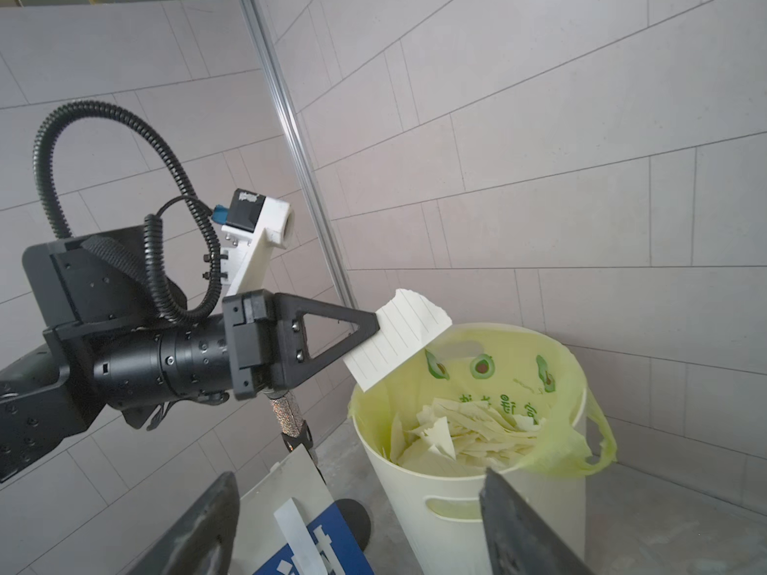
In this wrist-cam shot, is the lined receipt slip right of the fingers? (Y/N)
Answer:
Y
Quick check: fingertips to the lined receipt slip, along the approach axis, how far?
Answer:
16.5 cm
